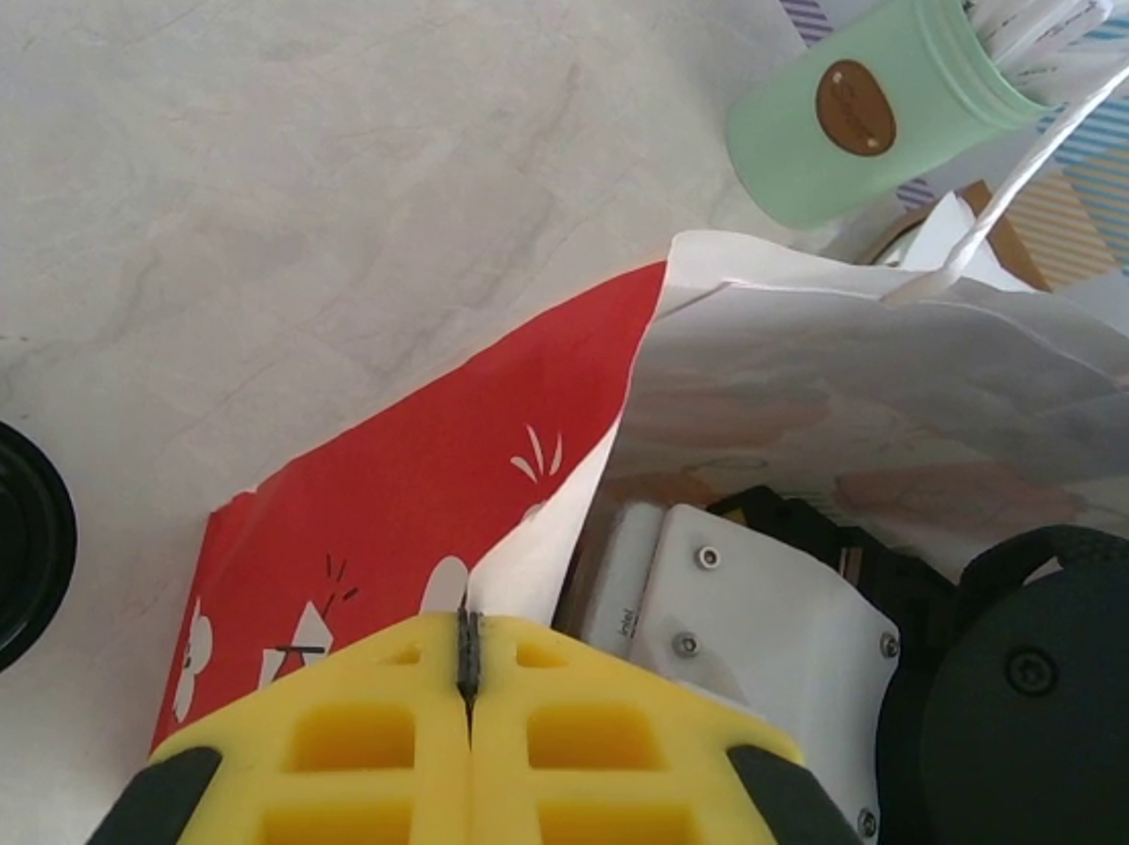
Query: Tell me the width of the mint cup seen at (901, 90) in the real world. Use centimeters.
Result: 9.7 centimeters
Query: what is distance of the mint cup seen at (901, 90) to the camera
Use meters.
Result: 0.434 meters
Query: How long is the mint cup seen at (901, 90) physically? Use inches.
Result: 6.0 inches
